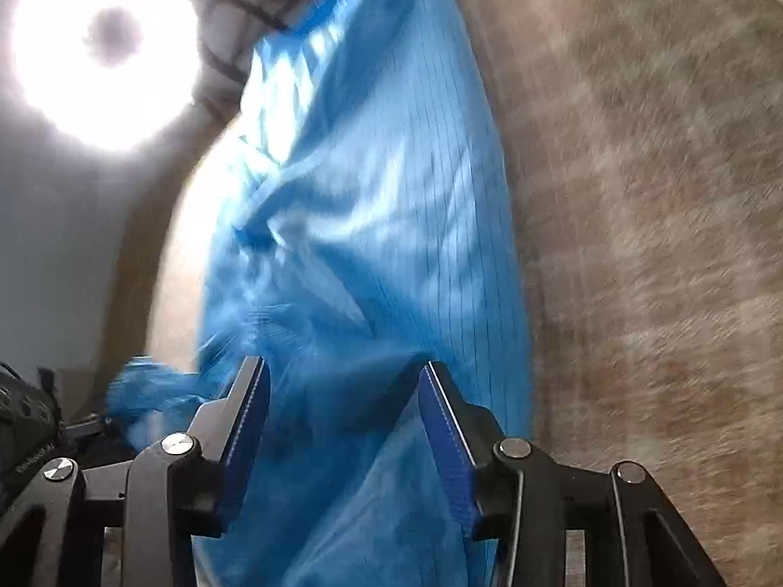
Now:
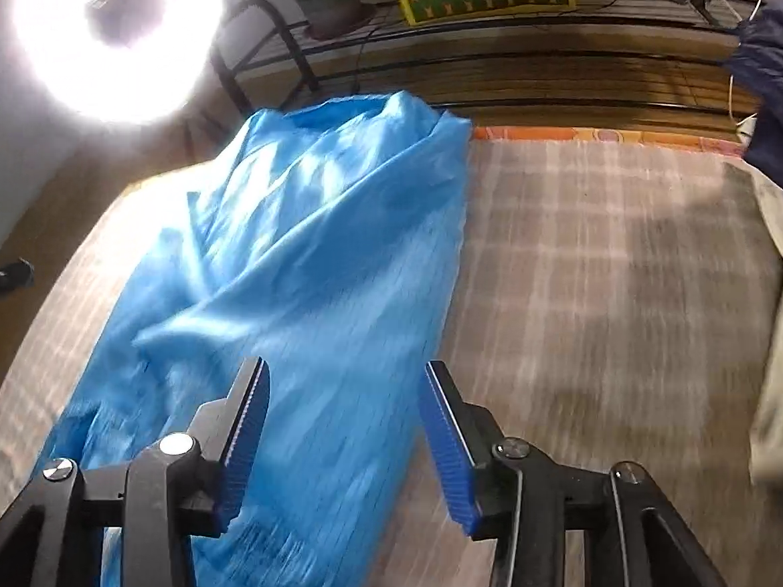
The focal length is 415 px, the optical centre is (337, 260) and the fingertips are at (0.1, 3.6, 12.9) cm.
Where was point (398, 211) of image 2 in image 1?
[392, 11]
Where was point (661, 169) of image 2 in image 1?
out of view
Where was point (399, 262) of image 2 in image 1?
[411, 41]
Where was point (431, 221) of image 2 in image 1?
[421, 5]
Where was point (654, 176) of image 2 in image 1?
out of view
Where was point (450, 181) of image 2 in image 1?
out of view
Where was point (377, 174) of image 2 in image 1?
out of view
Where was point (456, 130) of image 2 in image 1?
out of view
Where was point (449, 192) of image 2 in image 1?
out of view
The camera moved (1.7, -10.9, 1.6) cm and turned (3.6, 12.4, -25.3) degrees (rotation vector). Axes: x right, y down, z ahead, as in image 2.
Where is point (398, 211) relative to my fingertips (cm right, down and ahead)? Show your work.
Same point in image 1: (392, 11)
Lens distortion: too large to triangulate
Estimated depth ~ 26.8 cm
Right of the camera = (x - centre x) * depth / focal length = (398 - 337) * 26.8 / 415 = 3.9 cm
Down from the camera = (y - centre y) * depth / focal length = (211 - 260) * 26.8 / 415 = -3.2 cm
From the fingertips = (right, down, depth) - fingertips = (3.9, -3.2, 26.8) - (0.1, 3.6, 12.9) = (3.8, -6.8, 13.9) cm
Between the fingers? no
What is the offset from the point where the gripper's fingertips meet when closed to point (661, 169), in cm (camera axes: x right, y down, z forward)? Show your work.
Same point in image 1: out of view, so can't triangulate
Estimated depth ~ 22.2 cm
Right of the camera ~ 23.0 cm
Down from the camera ~ -6.5 cm
From the fingertips = (right, down, depth) - fingertips = (23.0, -6.5, 22.2) - (0.1, 3.6, 12.9) = (22.9, -10.1, 9.3) cm
Between the fingers? no
